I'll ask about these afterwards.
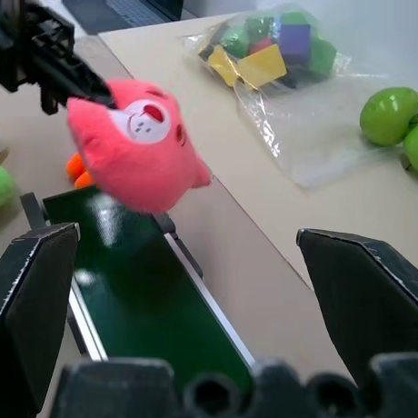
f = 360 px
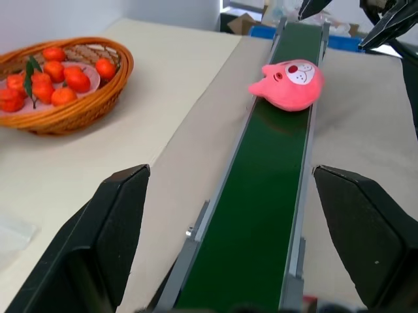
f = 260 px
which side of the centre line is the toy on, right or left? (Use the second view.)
Right.

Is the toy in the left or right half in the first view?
Left.

